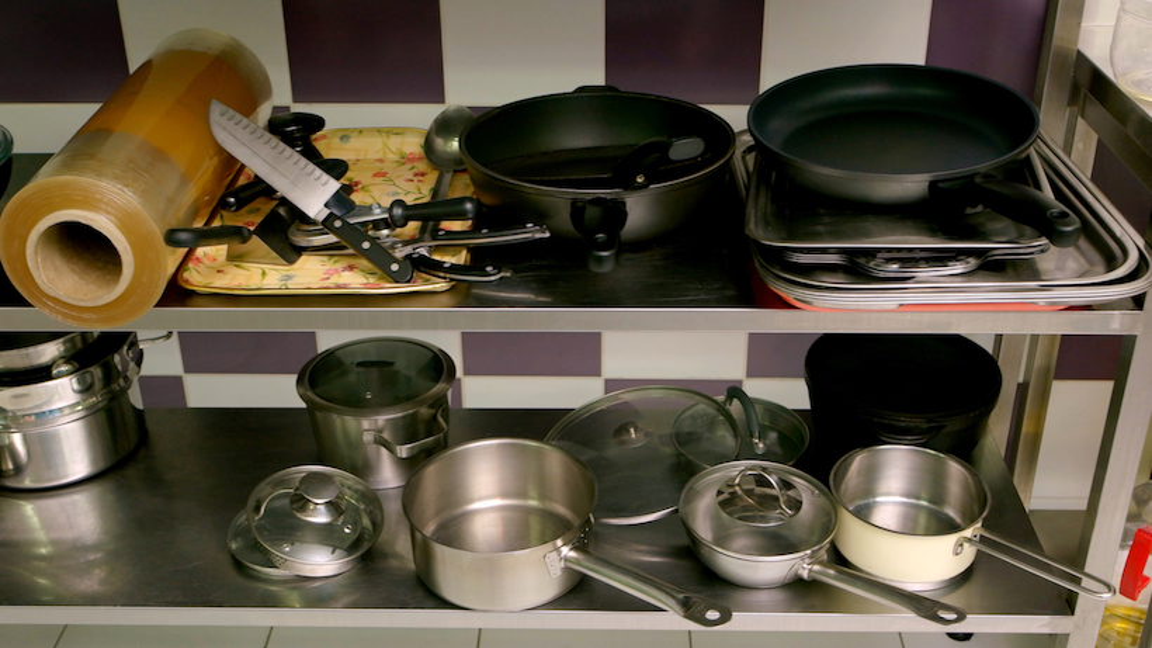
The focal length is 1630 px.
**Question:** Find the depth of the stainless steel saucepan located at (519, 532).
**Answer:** Approximately 175.9cm

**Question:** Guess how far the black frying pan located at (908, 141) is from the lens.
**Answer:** Approximately 160.4cm

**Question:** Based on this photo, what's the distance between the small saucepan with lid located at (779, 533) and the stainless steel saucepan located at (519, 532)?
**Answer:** Approximately 28.0cm

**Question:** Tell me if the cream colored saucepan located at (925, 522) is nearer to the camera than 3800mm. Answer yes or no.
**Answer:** Yes

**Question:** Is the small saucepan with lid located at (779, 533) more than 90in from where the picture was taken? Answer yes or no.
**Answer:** No

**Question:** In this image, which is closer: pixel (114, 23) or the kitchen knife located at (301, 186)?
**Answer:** The kitchen knife located at (301, 186)

